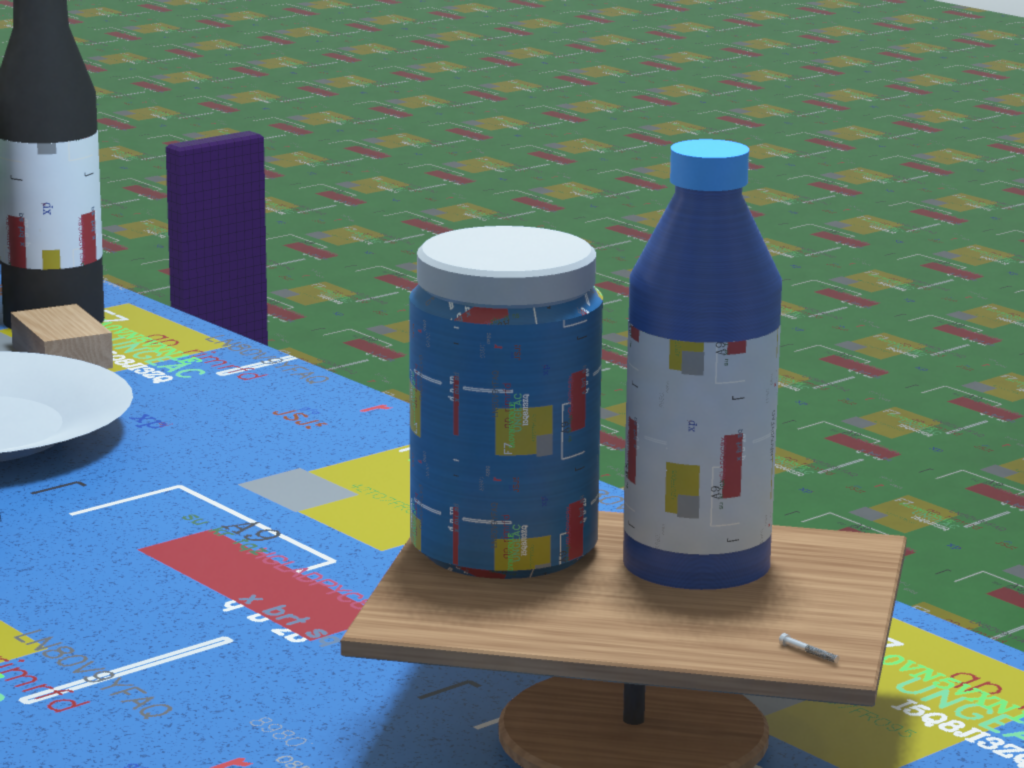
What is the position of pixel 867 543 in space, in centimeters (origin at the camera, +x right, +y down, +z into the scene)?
(14.6, 6.6, 113.8)

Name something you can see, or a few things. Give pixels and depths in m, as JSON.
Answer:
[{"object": "block", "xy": [62, 334], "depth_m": 1.556}, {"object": "jar", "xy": [505, 401], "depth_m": 1.068}]

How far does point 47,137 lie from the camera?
62.58 inches

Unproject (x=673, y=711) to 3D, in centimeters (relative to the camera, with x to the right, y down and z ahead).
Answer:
(6.5, 13.3, 112.1)

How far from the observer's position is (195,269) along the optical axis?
355.5cm

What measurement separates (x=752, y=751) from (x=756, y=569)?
7.2 cm

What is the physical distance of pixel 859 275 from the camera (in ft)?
14.421

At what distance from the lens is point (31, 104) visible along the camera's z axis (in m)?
1.583

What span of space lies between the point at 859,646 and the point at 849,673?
26 millimetres

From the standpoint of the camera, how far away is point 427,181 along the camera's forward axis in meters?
4.950

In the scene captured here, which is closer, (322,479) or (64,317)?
(322,479)

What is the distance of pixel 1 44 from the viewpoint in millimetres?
6088

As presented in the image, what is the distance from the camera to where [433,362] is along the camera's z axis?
107.6 cm

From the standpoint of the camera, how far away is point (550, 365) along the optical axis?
1068 mm

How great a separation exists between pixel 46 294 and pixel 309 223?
3057mm

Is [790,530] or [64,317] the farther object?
[64,317]

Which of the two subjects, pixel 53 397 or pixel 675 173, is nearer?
pixel 675 173

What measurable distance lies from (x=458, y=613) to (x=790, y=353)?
2.971 m
